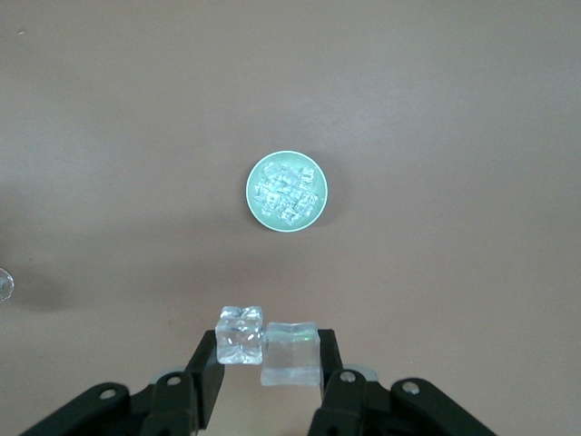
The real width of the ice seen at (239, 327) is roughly 1.9 cm.
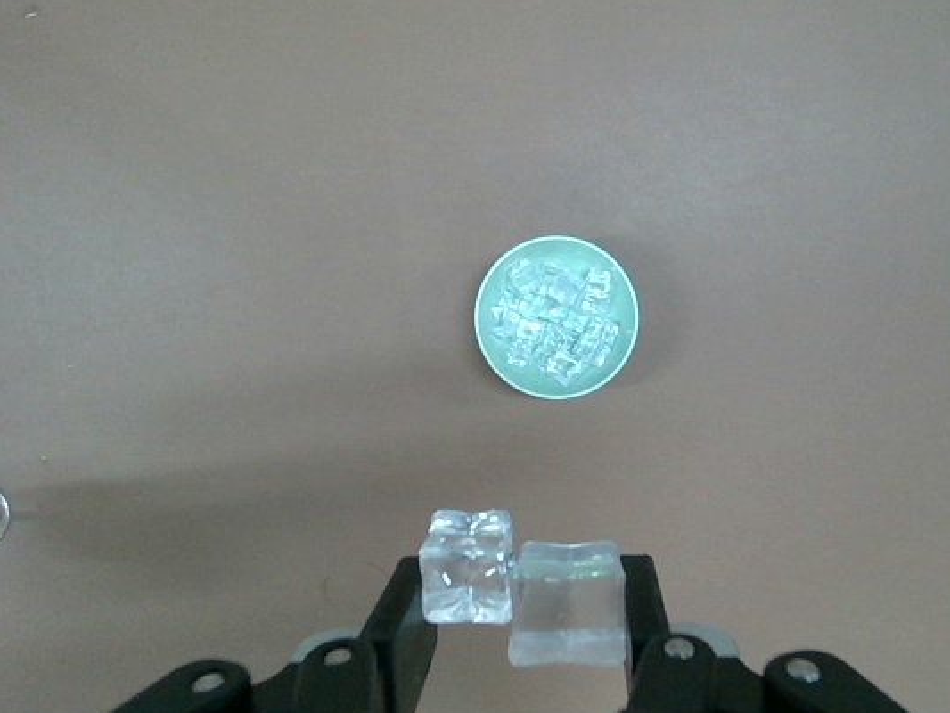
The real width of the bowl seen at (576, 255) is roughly 13.5 cm.
